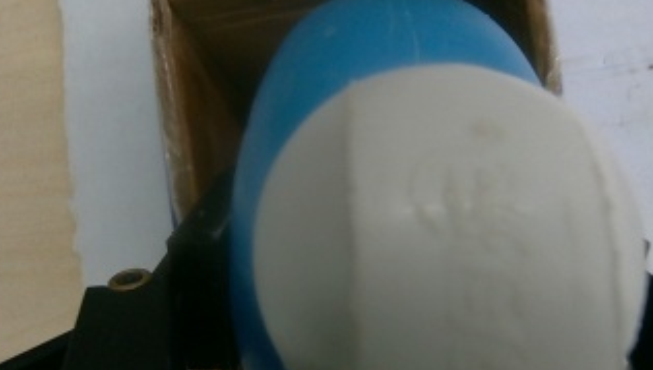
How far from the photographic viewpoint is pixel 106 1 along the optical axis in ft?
0.984

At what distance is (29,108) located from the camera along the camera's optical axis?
306 mm

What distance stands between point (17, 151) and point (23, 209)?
0.039 meters

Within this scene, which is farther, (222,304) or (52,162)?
(52,162)

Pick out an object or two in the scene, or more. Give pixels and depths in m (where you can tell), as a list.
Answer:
- blue bottle [368,139]
- white cap [451,251]: 0.057 m

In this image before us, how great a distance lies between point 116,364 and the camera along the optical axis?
6.0cm

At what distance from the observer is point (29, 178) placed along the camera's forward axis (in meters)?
0.302

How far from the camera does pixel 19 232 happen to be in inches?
11.79

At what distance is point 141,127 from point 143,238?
0.071 metres

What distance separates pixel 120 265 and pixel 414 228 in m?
0.271

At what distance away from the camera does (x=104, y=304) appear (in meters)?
0.070

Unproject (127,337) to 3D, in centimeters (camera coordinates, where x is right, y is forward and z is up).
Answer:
(-2.8, 6.4, -2.2)

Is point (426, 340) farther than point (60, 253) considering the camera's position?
No

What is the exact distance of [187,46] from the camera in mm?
125

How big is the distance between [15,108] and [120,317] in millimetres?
307

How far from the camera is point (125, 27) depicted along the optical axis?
0.974 feet

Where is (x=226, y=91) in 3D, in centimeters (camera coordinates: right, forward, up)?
(-3.6, 16.2, 3.3)

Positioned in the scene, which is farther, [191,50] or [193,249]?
[191,50]
